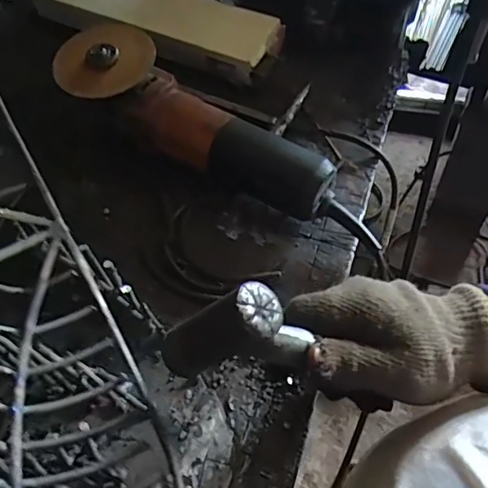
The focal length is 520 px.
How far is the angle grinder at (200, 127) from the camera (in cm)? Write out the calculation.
Endpoints: (70, 37), (322, 204)
Real size ≈ 28.2 cm
Size in the image = sqrt((322 - 70)^2 + (204 - 37)^2) = 302 px
Distance = focal length * real size / size in the image = 520 * 28.2 / 302 = 48.6 cm
